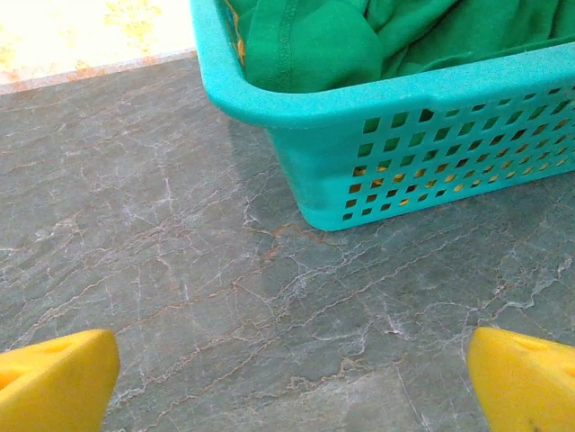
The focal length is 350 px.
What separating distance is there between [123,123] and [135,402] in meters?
0.227

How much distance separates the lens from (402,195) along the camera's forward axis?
0.576 ft

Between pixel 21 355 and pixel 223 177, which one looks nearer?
pixel 21 355

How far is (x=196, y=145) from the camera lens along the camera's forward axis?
0.874 feet

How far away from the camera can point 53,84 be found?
1.183 ft

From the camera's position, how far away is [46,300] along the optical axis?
0.187 m

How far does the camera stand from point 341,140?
0.121 metres

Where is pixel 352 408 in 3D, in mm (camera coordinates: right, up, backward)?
(25, -79, -141)

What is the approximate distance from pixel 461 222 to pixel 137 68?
34.4 cm

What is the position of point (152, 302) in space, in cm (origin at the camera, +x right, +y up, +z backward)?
(-7.2, -4.6, -18.1)

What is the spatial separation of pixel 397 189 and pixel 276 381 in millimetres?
103

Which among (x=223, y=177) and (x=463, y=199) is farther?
(x=223, y=177)

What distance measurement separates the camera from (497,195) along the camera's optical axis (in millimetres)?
209

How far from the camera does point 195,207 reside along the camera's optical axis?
8.79 inches

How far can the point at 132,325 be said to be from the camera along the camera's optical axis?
0.173 metres

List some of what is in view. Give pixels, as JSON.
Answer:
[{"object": "teal plastic mesh basket", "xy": [431, 152]}]

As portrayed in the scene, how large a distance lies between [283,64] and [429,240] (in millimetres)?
119
